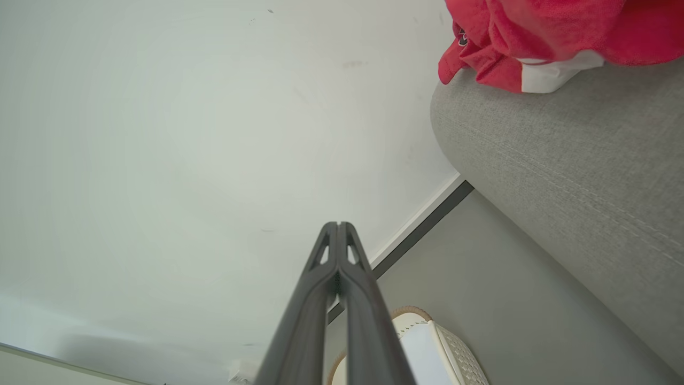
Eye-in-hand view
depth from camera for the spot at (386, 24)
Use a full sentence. The distance from the camera to the spot at (386, 24) is 45.5 cm.
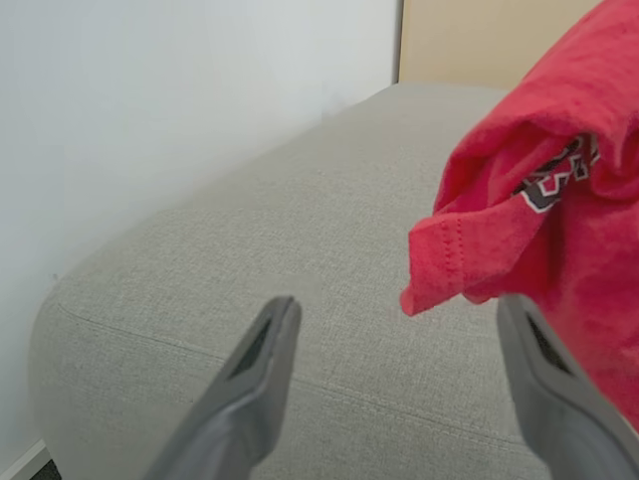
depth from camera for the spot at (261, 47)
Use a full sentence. The distance from the camera to the spot at (261, 47) is 89.1 cm.
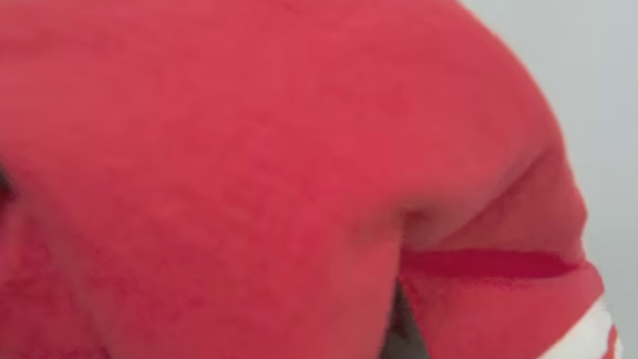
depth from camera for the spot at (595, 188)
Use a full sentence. The distance from the camera to the spot at (595, 188) is 51.5 cm.
